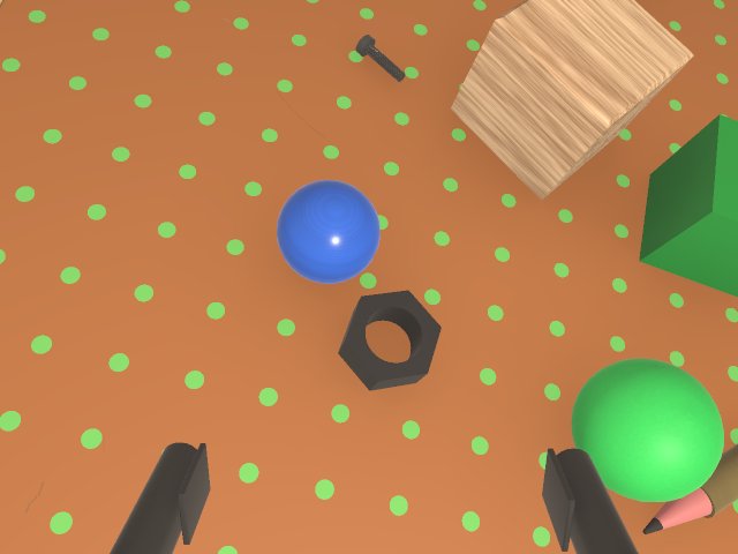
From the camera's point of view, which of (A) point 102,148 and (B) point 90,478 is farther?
(A) point 102,148

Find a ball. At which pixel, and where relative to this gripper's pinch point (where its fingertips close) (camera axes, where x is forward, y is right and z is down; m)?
(328, 231), offset (0.057, -0.013, -0.048)

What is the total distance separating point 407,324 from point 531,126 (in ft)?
0.25

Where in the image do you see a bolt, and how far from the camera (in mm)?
(378,57), 231 mm

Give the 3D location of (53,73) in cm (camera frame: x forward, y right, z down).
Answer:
(21.0, -10.4, -6.7)

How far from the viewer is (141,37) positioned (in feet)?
0.73

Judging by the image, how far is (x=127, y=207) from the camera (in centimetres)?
19.8

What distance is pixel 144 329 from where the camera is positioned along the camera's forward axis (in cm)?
18.5

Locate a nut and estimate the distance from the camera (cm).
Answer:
(408, 321), 19.2 cm

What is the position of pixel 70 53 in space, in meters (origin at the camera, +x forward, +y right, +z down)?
(0.214, -0.101, -0.075)

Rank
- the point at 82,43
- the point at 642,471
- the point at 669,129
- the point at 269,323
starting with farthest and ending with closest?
the point at 669,129 → the point at 82,43 → the point at 269,323 → the point at 642,471

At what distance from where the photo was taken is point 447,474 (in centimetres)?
18.6

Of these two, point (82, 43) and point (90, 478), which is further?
point (82, 43)

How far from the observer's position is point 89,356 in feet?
0.59

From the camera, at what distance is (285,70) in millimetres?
228

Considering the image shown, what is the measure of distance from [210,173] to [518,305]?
11.0cm

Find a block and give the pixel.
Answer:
(564,82)

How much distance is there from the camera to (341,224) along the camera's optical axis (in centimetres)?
17.5

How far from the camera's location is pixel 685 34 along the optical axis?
0.898 ft

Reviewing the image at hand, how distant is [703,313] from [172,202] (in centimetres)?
18.5

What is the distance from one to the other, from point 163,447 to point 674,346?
167 mm
